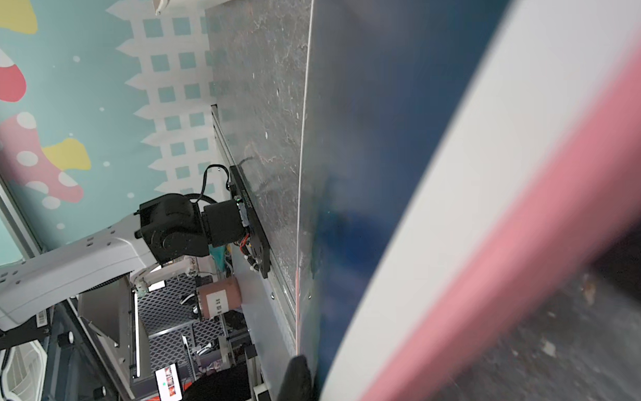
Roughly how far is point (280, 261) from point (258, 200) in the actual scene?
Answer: Between point (280, 261) and point (258, 200), the distance is 3.7 inches.
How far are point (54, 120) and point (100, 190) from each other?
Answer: The segment joining point (54, 120) and point (100, 190) has a length of 6.5 inches.
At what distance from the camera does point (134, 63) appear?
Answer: Point (134, 63) is at a depth of 25.8 inches.
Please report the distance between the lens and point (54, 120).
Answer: Along the camera's viewing axis, point (54, 120) is 25.8 inches out.
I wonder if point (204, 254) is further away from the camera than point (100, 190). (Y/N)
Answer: N
